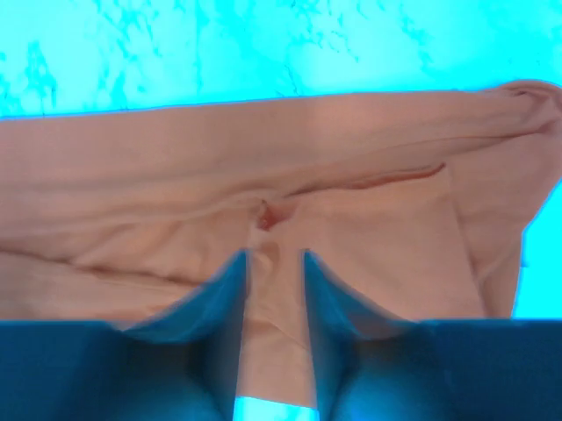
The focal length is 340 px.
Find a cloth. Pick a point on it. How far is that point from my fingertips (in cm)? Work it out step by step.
Where the fingertips would meet: pixel (274, 259), depth ≈ 14.9 cm
Cloth: pixel (414, 190), depth ≈ 24.9 cm
Forward = object depth − fingertip depth = 24.9 − 14.9 = 10.0 cm
Right of the fingertips ≈ 10.0 cm
Down from the fingertips ≈ -3.6 cm
Distance = √(forward² + right² + down²) = √(10.0² + 10.0² + (-3.6)²) = 14.6 cm
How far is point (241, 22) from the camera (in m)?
0.276
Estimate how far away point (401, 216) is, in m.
0.253
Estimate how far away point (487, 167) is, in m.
0.240
